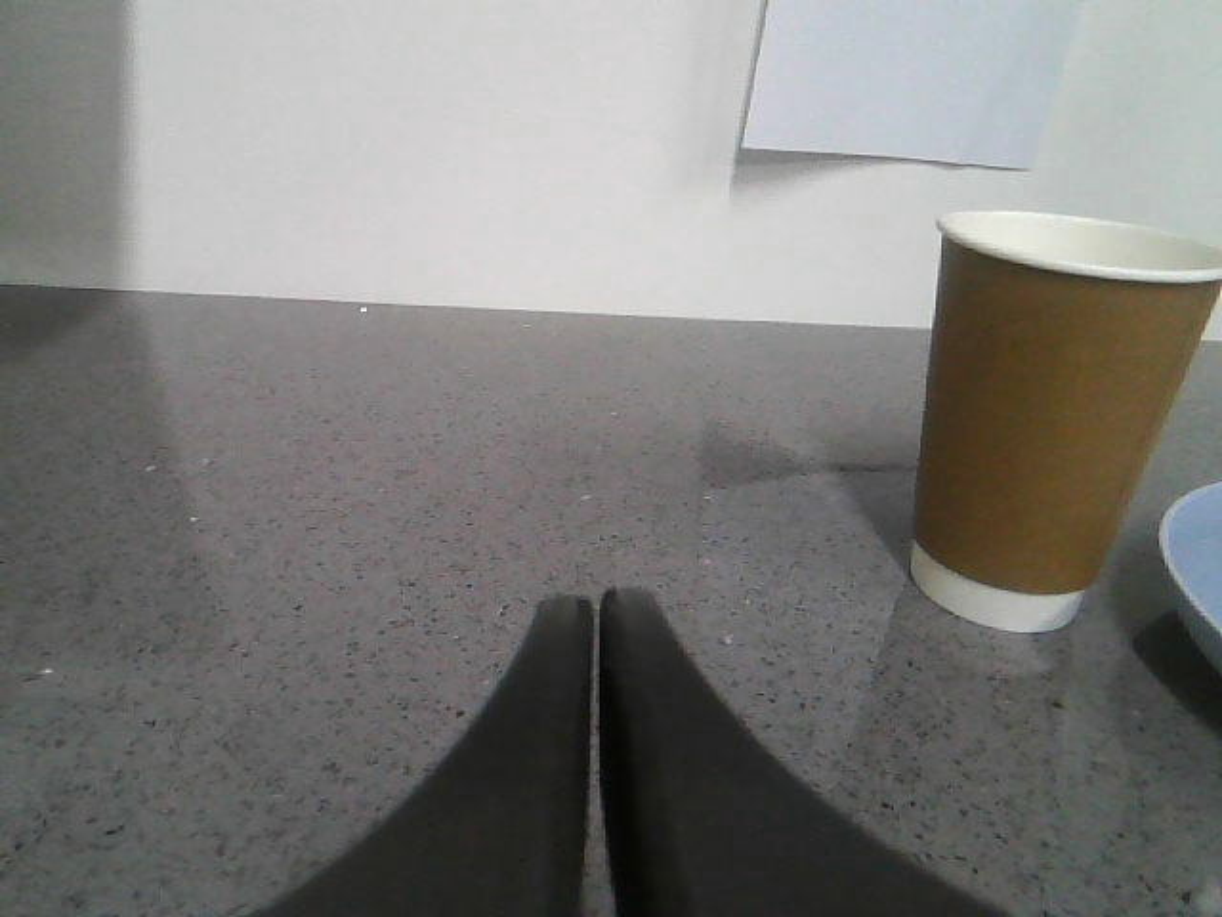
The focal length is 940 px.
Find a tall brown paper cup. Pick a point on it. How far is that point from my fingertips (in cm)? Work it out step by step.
Where the fingertips would meet: pixel (589, 654), depth ≈ 12.0 cm
Tall brown paper cup: pixel (1054, 409), depth ≈ 29.0 cm
Forward = object depth - fingertip depth = 29.0 - 12.0 = 17.0 cm
Right of the fingertips ≈ 14.2 cm
Down from the fingertips ≈ -3.3 cm
Straight-line distance = √(forward² + right² + down²) = √(17.0² + 14.2² + (-3.3)²) = 22.4 cm
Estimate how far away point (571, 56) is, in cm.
59.2
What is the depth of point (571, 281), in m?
0.647
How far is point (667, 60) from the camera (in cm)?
59.3
